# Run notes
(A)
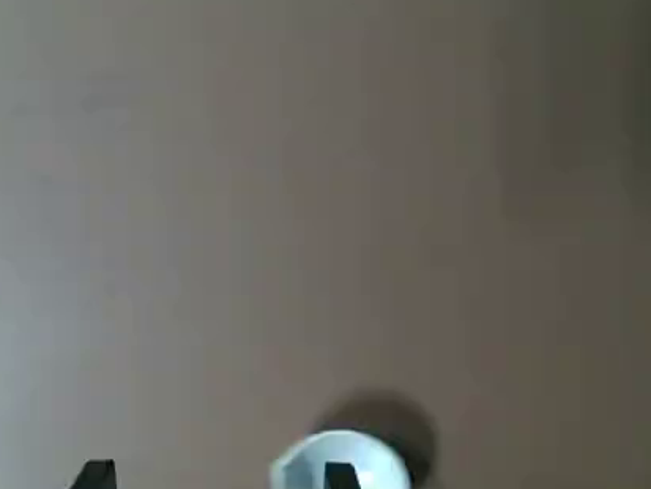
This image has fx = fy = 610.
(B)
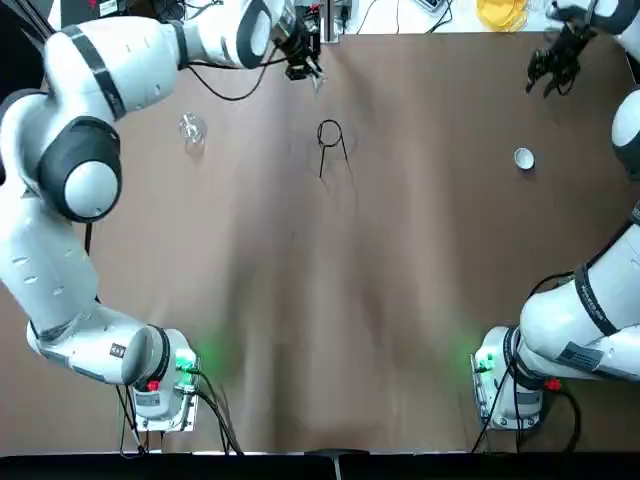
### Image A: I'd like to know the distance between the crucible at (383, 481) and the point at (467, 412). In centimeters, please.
5.7 cm.

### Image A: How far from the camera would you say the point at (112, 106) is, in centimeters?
29.3 cm.

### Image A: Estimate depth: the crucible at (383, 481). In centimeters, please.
31.7 cm.

